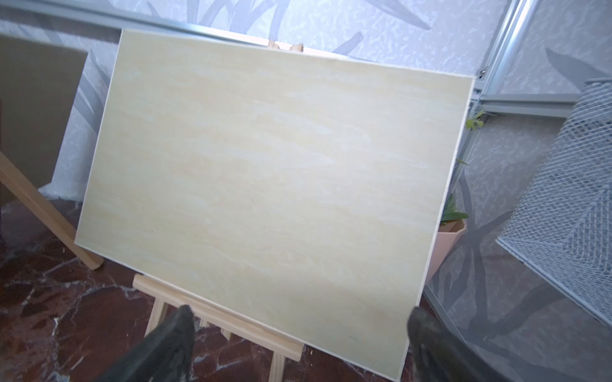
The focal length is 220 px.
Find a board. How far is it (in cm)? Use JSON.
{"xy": [273, 165], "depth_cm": 25.0}
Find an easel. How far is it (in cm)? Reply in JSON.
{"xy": [285, 348], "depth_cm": 22.7}
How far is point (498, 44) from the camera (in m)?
0.420
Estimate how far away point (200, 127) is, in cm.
27.1
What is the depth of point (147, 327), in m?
0.305
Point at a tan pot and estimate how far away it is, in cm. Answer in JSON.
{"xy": [445, 237], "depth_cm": 30.4}
